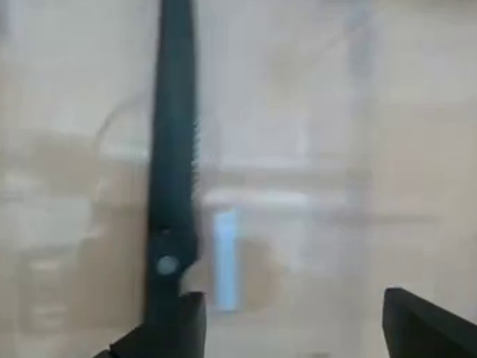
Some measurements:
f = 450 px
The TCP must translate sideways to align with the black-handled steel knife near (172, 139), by 4 cm to the left.
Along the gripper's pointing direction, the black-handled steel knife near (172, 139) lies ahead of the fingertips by 7 cm.
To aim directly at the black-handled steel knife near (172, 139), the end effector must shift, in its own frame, up.
